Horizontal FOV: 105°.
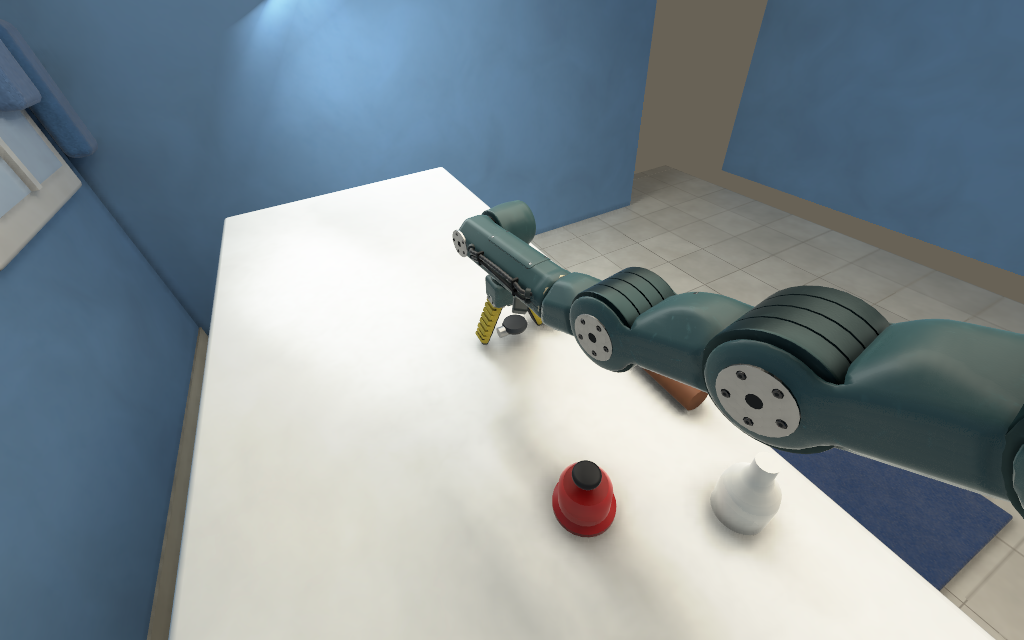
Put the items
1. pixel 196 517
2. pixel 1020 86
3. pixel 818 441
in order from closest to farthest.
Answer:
pixel 818 441 → pixel 196 517 → pixel 1020 86

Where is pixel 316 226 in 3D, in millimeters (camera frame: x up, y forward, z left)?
(291, 1234, 608)

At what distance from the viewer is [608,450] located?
587mm

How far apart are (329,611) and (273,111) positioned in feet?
6.982

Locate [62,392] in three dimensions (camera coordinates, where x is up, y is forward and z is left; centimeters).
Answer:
(-21.5, 117.9, 133.6)

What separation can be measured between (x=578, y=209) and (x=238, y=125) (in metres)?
2.140

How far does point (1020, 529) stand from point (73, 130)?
357.4 cm

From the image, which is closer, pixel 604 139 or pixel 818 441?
pixel 818 441

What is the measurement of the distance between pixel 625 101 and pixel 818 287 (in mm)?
2878

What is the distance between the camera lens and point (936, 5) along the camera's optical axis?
2.181 m

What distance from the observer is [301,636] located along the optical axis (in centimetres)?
44.1

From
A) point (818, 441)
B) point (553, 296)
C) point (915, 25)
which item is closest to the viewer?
point (818, 441)

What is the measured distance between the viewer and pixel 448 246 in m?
1.083

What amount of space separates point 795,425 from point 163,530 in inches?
74.85

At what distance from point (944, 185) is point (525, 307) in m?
3.227

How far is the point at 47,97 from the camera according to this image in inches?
55.55

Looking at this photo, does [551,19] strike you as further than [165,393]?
Yes

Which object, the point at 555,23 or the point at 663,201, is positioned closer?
the point at 555,23

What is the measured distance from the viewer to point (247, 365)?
2.555ft

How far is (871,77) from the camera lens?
2523 millimetres

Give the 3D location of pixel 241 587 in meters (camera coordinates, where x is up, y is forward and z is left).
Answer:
(-0.325, 0.482, 0.329)

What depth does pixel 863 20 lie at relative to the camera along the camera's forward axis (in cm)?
246.5

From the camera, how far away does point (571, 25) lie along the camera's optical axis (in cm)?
226.0
